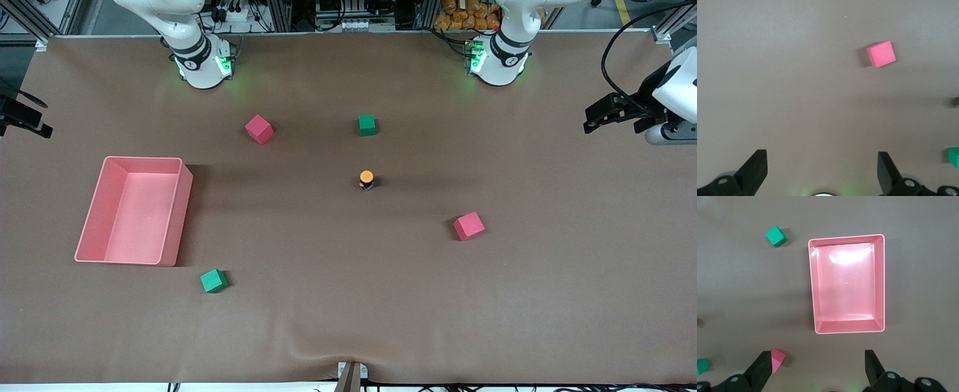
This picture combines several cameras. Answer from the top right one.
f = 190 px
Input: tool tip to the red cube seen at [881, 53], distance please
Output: 0.424 m
